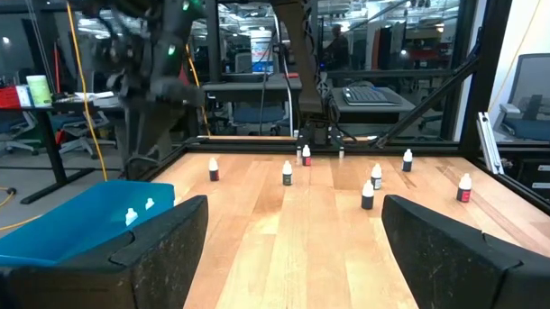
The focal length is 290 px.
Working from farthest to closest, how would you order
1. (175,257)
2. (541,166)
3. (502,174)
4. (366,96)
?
(366,96)
(541,166)
(502,174)
(175,257)

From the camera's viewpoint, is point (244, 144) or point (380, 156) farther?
point (244, 144)

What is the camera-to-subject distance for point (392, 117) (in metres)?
1.06

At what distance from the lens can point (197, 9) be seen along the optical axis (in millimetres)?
373

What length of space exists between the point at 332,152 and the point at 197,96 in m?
0.48

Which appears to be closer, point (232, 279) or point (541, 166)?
point (232, 279)

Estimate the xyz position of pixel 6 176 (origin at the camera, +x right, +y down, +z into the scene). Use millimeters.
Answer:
(-2416, 195, 2574)

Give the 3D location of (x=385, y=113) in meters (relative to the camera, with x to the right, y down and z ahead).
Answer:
(0.399, -0.150, 1.057)

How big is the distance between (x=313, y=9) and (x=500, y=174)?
1.729 ft

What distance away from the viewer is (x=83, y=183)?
2.42 m

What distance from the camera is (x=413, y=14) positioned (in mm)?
2719

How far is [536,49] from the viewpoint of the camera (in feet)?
5.35

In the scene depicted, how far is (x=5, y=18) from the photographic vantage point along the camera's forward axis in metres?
3.22

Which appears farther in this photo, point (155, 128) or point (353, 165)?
point (353, 165)

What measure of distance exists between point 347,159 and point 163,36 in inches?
19.86

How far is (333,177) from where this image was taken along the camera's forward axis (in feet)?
2.00

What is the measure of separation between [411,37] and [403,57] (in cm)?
19.3

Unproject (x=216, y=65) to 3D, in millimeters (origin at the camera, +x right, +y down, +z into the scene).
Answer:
(-225, -345, 1129)

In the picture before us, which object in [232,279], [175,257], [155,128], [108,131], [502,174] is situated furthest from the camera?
[108,131]

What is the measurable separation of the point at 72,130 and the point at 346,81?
113.86 inches

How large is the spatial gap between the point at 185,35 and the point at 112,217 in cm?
30.8

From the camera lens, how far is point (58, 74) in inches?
127.10

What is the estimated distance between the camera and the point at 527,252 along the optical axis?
6.4 centimetres
